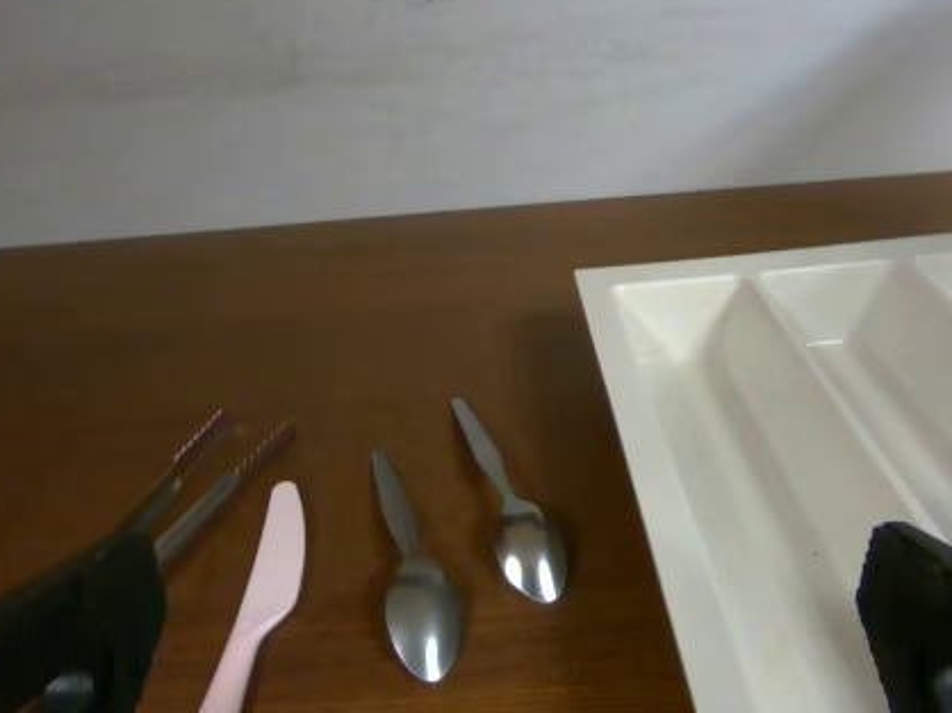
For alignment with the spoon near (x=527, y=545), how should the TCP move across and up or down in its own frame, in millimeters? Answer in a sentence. To line the gripper up with the spoon near (x=527, y=545) in its own frame, it should move 4 mm right and 146 mm down.
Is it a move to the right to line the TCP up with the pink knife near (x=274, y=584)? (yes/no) No
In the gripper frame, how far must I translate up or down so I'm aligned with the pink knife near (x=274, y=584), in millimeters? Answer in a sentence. In the gripper's frame, the vertical correction needed to align with the pink knife near (x=274, y=584) is 164 mm down.
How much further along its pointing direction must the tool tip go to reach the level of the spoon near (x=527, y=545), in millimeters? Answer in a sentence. Ignoring sideways offset, the spoon near (x=527, y=545) is ahead of the fingertips along the tool axis by 154 mm.
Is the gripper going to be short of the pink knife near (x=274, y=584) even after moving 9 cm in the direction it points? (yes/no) Yes
